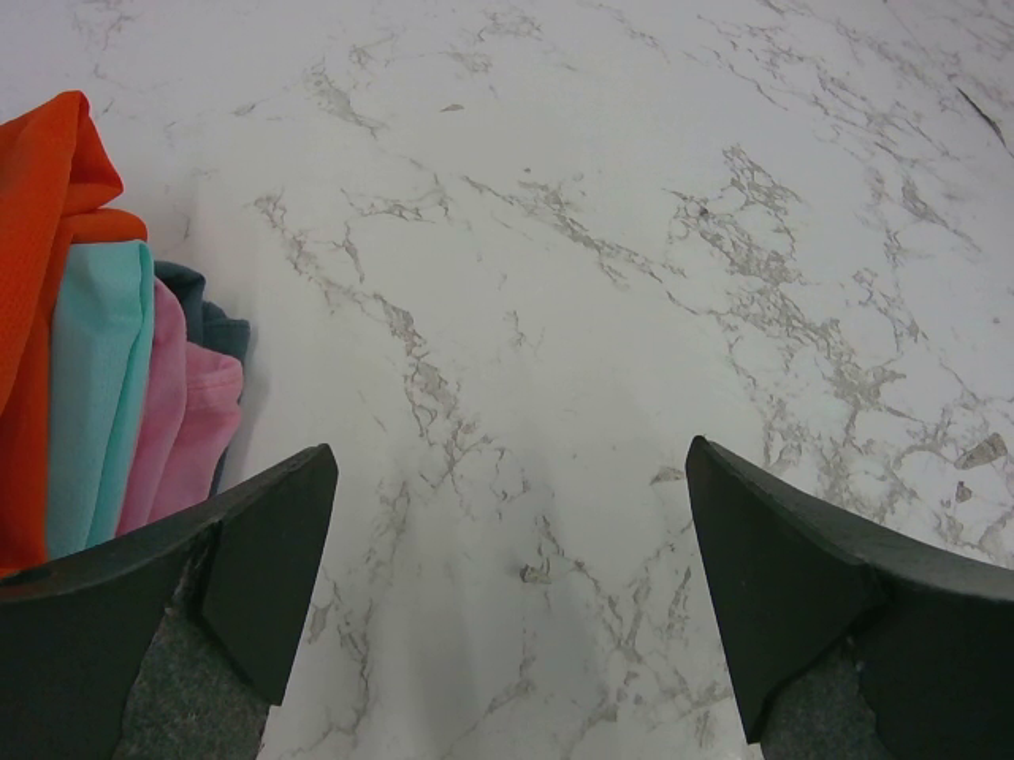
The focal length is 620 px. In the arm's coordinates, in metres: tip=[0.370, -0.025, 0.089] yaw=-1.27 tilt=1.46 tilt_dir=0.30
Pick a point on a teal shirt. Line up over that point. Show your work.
Teal shirt: at (103, 317)
Going straight down, the gripper lands at: (510, 558)
Gap right in the picture ≈ -0.115 m
Gap up in the picture ≈ 0.044 m
Picture right, in the arm's axes = (cos(yaw), sin(yaw)) = (cos(-1.27), sin(-1.27)) = (0.296, -0.955)
Picture up, in the arm's axes = (-sin(yaw), cos(yaw)) = (0.955, 0.296)
Move = gap right × picture right + gap up × picture up = -0.115 × (0.296, -0.955) + 0.044 × (0.955, 0.296) = (0.008, 0.123) m
Goal = tip + move = (0.370, -0.025) + (0.008, 0.123) = (0.378, 0.098) m
Length of the move = √(0.008² + 0.123²) = 0.123 m
Lined up before the move (within 0.02 m)? 0.123 ≥ 0.02, so no
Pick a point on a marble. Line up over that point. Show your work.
Marble: at (533, 244)
Going straight down, the gripper lands at: (510, 558)
Gap right in the picture ≈ 0.009 m
Gap up in the picture ≈ 0.143 m
Picture right, in the arm's axes = (cos(yaw), sin(yaw)) = (cos(-1.27), sin(-1.27)) = (0.296, -0.955)
Picture up, in the arm's axes = (-sin(yaw), cos(yaw)) = (0.955, 0.296)
Move = gap right × picture right + gap up × picture up = 0.009 × (0.296, -0.955) + 0.143 × (0.955, 0.296) = (0.139, 0.034) m
Goal = tip + move = (0.370, -0.025) + (0.139, 0.034) = (0.509, 0.009) m
Length of the move = √(0.139² + 0.034²) = 0.143 m
Lined up before the move (within 0.02 m)? 0.143 ≥ 0.02, so no
